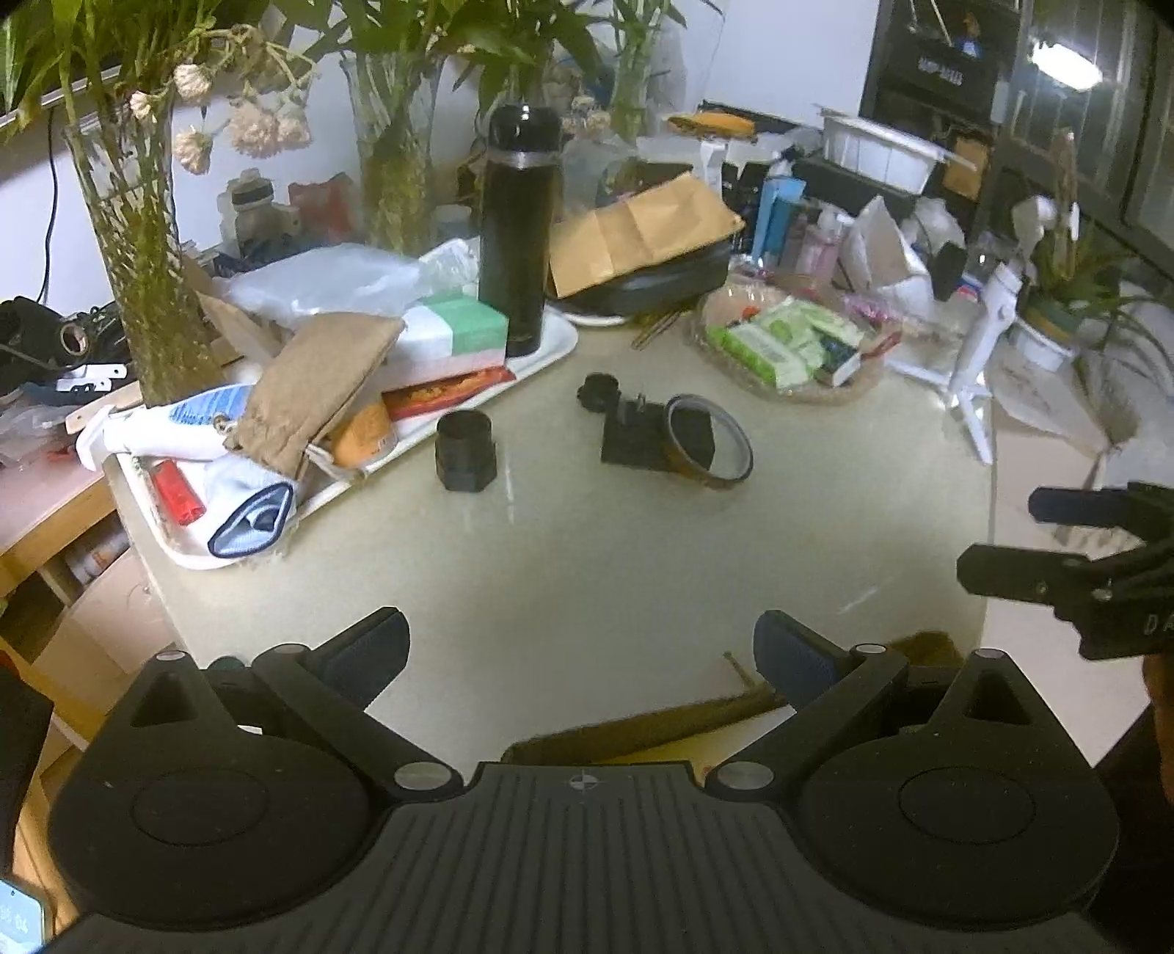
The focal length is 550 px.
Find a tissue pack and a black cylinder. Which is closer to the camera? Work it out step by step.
Tissue pack: pixel (448, 335), depth ≈ 42.9 cm
Black cylinder: pixel (467, 461), depth ≈ 37.0 cm
Depths: 37.0 < 42.9
Answer: black cylinder
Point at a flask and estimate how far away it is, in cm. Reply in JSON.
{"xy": [518, 235], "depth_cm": 44.0}
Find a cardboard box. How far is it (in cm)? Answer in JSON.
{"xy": [734, 716], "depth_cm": 21.5}
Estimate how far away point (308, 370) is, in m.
0.330
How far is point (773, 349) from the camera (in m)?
0.513
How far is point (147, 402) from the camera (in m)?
0.360
